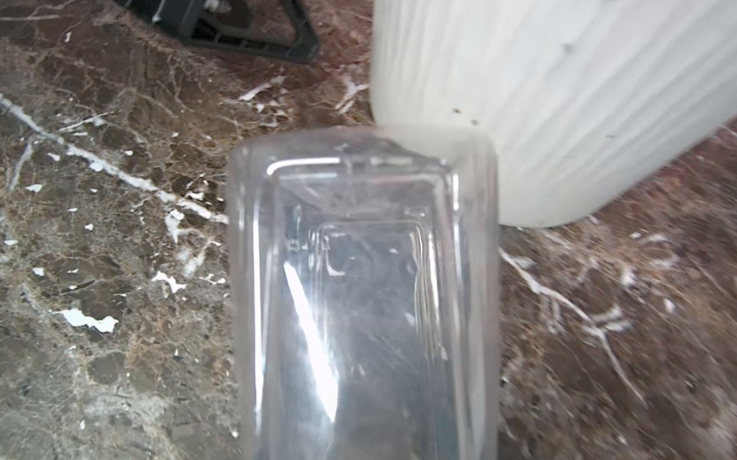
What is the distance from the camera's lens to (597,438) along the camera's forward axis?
8.80 inches

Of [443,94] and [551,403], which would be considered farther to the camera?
[551,403]

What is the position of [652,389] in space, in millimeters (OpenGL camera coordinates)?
(175, -92, -239)

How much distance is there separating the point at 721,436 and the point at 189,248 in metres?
0.338

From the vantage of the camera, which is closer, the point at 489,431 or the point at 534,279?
the point at 489,431

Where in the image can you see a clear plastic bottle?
[359, 342]

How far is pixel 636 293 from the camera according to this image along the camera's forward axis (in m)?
0.266

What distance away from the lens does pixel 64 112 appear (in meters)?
0.270

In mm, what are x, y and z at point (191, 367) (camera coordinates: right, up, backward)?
(-97, -70, -213)

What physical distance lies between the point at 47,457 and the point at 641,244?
37.8 centimetres

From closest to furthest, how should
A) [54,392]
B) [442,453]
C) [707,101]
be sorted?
[442,453] < [707,101] < [54,392]

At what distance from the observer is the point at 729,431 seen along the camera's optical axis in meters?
0.234

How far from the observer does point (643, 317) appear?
259 mm

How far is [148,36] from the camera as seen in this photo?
0.309m

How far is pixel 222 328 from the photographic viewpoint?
8.79 inches

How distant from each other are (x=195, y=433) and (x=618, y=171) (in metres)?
0.255

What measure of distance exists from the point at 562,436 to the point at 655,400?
0.221 ft

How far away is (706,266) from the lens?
0.926ft
